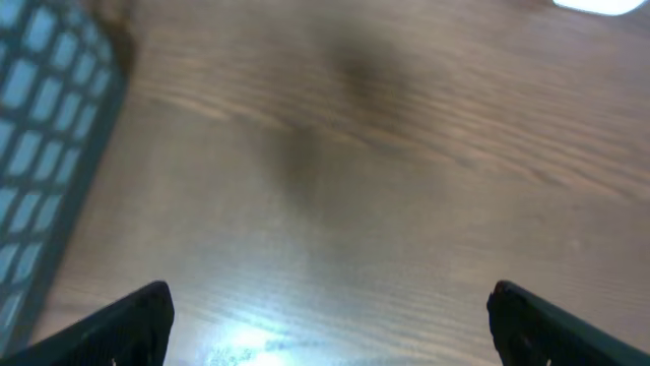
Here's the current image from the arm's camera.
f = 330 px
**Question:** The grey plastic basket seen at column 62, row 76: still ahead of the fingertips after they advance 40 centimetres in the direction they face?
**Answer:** No.

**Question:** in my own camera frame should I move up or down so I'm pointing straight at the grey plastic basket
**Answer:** Up.

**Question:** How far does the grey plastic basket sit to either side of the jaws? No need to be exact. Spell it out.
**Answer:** Left: eighteen centimetres.

